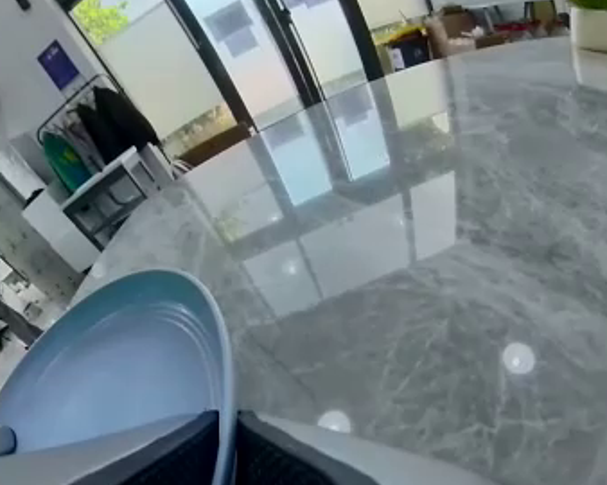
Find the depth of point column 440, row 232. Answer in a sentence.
I'd say 0.165 m.
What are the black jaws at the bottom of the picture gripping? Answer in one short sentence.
They are gripping the rim of a bluish round dish.
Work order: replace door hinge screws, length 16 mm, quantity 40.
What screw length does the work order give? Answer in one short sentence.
The work order gives a screw length of 16 mm.
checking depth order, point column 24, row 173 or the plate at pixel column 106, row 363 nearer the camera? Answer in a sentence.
It looks like the plate at pixel column 106, row 363 is nearer.
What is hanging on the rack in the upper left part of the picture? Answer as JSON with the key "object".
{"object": "clothes"}
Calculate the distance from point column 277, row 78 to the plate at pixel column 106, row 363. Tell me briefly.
About 3.123 m, straight-line.
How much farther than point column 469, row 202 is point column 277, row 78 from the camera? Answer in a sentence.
That's about 2.512 m.
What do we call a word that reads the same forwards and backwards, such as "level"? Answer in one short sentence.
It is called a palindrome.
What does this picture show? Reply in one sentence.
A gripper is holding a bluish, shallow round dish beside a shiny grey marbled surface in a bright room with large glass doors.
